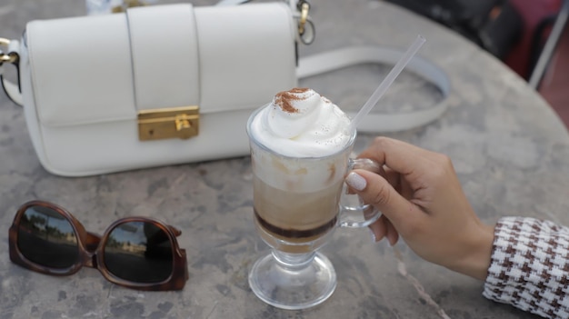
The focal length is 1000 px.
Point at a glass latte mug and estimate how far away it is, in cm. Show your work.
Position in the image: (302, 221)
Edge pixels: (289, 308), (311, 157)
Span in pixels = sqrt((311 - 289)^2 + (308 - 157)^2) = 153 px
True span: about 11.7 cm
Distance from the camera = focal length * true span / span in pixels = 1000 * 11.7 / 153 = 76.5 cm
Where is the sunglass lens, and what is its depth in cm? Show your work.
Position in the image: (139, 253)
Edge pixels: (106, 242), (173, 263)
Span in pixels = sqrt((173 - 106)^2 + (263 - 242)^2) = 70 px
True span: about 5.6 cm
Distance from the camera = focal length * true span / span in pixels = 1000 * 5.6 / 70 = 80.0 cm
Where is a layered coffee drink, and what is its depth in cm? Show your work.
Position in the image: (298, 168)
Edge pixels: (293, 252), (304, 88)
Span in pixels = sqrt((304 - 293)^2 + (252 - 88)^2) = 164 px
True span: about 12.1 cm
Distance from the camera = focal length * true span / span in pixels = 1000 * 12.1 / 164 = 73.8 cm
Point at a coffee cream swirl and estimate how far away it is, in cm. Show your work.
Position in the image: (302, 124)
Edge pixels: (253, 121), (351, 132)
Span in pixels = sqrt((351 - 253)^2 + (132 - 121)^2) = 99 px
True span: about 7.2 cm
Distance from the camera = focal length * true span / span in pixels = 1000 * 7.2 / 99 = 72.7 cm
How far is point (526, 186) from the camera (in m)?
0.96
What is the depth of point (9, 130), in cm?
98.0
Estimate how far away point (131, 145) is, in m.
0.92
